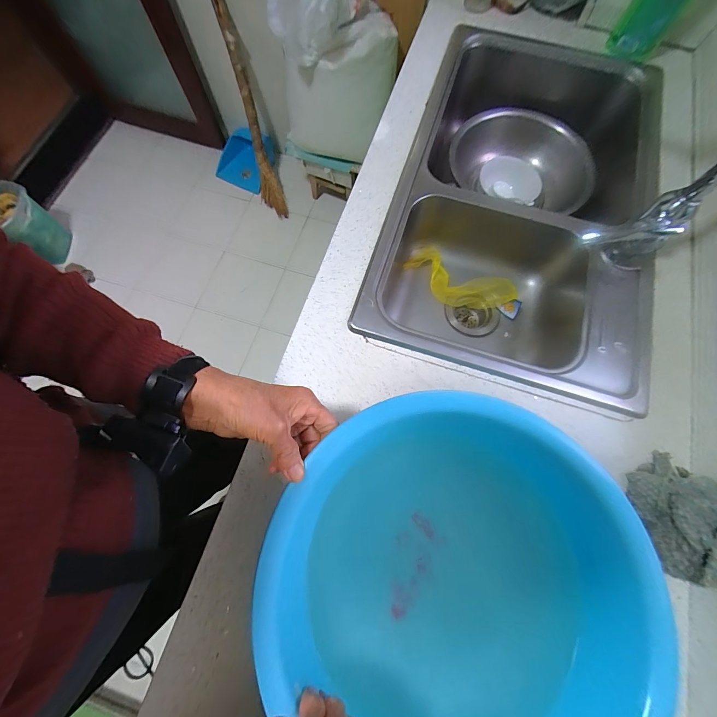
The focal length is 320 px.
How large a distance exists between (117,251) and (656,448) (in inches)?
75.31

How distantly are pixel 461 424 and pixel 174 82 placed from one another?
1698 millimetres

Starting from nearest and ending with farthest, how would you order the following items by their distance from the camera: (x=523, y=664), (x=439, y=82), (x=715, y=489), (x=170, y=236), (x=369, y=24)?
(x=523, y=664) → (x=715, y=489) → (x=439, y=82) → (x=369, y=24) → (x=170, y=236)

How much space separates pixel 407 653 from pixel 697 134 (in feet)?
2.971

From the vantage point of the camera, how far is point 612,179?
23.84 inches

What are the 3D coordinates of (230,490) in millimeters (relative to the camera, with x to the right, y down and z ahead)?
(-167, 173, 419)

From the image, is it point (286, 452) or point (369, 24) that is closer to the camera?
point (286, 452)

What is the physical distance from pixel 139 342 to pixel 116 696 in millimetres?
1283

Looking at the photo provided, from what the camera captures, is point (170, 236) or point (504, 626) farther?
point (170, 236)

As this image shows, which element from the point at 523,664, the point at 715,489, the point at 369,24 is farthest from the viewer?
the point at 369,24

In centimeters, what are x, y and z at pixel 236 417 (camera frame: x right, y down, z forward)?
(-10.9, 5.3, 28.6)

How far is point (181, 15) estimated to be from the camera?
104.8cm

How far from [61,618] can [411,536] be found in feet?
1.078

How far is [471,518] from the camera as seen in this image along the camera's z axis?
0.381m

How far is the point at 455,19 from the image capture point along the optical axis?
0.635 m

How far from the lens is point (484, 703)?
1.024 ft

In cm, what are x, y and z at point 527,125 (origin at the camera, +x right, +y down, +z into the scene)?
(38.9, -53.8, 73.7)

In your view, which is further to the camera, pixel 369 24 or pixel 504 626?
pixel 369 24

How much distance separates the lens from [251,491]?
16.54 inches

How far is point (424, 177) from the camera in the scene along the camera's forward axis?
1.832ft

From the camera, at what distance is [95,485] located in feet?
0.947

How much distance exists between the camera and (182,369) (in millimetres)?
282

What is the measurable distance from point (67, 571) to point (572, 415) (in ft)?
1.855
